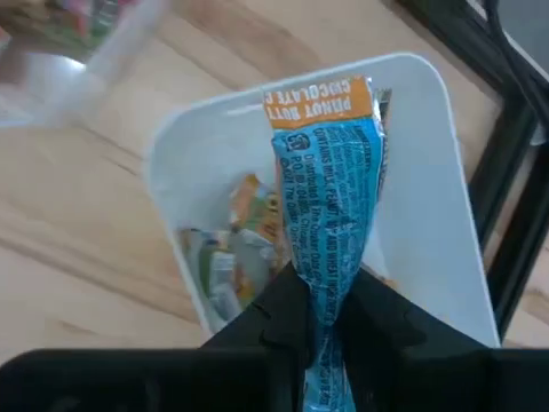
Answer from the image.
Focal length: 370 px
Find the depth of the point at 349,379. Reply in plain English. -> I'd estimate 8.7 centimetres.
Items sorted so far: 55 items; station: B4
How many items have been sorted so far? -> 55 items
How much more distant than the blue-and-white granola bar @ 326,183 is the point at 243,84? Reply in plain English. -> 14.9 centimetres behind.
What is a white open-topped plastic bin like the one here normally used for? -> It is normally used for holding or storing small items.
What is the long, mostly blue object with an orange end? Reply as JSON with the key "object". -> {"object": "wrapped snack bar"}
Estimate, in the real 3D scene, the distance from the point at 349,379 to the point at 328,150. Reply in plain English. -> It comes to 5.4 centimetres.
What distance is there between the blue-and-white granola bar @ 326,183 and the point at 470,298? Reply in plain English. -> ~17.2 centimetres
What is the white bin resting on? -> a wooden surface
